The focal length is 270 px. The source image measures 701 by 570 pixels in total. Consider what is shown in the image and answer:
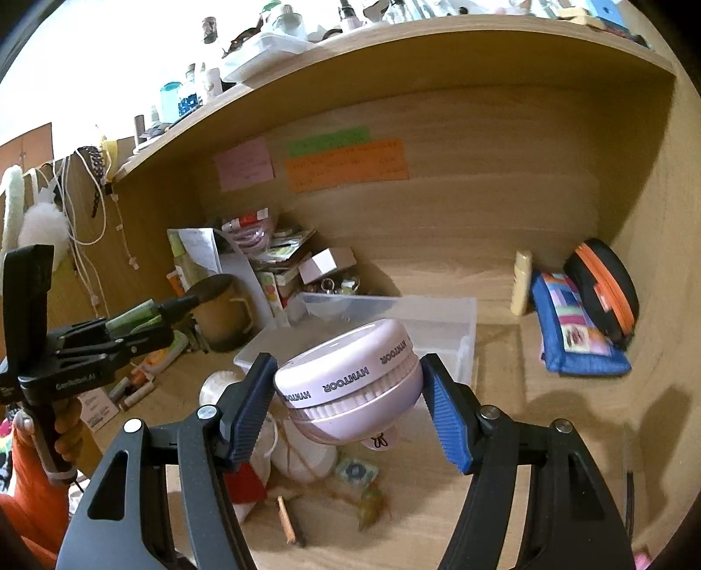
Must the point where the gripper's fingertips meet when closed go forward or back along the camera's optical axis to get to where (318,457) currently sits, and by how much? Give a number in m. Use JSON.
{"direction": "forward", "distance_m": 0.087}

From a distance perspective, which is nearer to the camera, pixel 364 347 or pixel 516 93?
pixel 364 347

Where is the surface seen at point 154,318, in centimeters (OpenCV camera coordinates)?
(-15.7, 2.2, 18.1)

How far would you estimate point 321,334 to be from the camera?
438 millimetres

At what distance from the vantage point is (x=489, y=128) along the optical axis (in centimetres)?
29.0

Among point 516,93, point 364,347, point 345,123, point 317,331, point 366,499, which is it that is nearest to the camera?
point 364,347

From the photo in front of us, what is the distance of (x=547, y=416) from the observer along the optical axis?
0.688ft

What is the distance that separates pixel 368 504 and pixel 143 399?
40.9 centimetres

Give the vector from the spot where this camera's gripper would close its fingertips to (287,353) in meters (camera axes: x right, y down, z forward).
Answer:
(-0.087, 0.052, 0.250)

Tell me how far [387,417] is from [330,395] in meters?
0.022

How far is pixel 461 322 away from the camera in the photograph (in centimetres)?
32.4

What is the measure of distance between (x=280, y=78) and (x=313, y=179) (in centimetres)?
26.9

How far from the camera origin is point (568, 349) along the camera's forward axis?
216 mm

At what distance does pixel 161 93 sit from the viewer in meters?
0.284

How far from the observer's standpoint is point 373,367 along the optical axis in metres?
0.084

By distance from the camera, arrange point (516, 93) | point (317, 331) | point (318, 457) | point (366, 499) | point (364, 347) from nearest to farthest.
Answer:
point (364, 347) → point (366, 499) → point (318, 457) → point (516, 93) → point (317, 331)

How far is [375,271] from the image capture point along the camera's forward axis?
1.574 feet

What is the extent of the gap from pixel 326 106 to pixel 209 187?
0.344 m

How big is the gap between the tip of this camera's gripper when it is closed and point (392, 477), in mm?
165

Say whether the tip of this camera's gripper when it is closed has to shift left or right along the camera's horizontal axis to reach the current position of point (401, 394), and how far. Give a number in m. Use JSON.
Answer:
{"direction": "right", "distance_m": 0.018}

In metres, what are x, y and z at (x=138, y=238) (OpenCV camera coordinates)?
(-0.405, -0.104, 0.406)

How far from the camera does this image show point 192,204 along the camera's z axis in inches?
20.86

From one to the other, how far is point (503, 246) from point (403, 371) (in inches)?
14.61

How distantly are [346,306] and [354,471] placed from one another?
9.01 inches

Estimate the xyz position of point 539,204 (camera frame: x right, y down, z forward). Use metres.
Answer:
(0.287, -0.129, 0.311)

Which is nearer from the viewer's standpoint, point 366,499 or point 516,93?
point 366,499

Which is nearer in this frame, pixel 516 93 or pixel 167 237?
pixel 516 93
